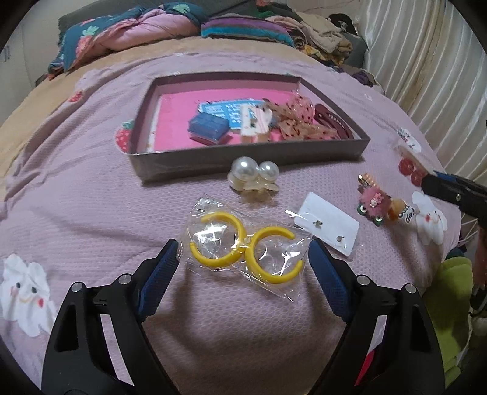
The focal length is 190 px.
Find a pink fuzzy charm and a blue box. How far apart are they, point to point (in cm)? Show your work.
Pink fuzzy charm: pixel (373, 202), depth ≈ 17.3 cm
Blue box: pixel (207, 126), depth ≈ 20.0 cm
Difference across the image ≈ 20.5 cm
Depth difference = 20.0 - 17.3 = 2.7 cm
Straight-line distance = √(difference across the image² + depth difference²) = √(20.5² + 2.7²) = 20.7 cm
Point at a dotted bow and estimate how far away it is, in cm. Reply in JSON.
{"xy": [297, 117], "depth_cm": 23.9}
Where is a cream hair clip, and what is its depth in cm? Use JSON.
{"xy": [254, 123], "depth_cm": 20.7}
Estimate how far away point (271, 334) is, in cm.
10.6
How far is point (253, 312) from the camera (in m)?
0.12
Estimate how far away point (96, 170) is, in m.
0.17
